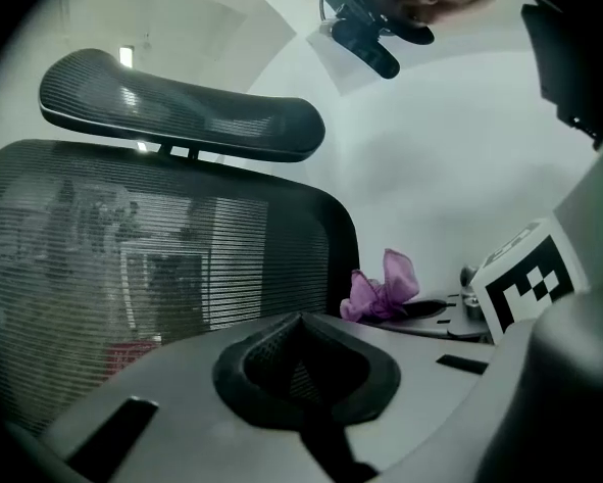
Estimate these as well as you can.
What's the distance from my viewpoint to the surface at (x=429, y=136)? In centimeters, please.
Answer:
Somewhere near 23.5 cm.
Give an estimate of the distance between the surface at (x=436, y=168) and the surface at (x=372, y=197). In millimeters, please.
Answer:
I get 147 mm.
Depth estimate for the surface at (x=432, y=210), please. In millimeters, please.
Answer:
Depth: 242 mm.
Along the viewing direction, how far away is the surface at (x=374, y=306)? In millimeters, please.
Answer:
Roughly 134 mm.
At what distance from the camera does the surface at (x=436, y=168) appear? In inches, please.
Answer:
9.2 in or so.
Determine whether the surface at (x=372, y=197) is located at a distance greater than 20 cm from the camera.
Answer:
yes
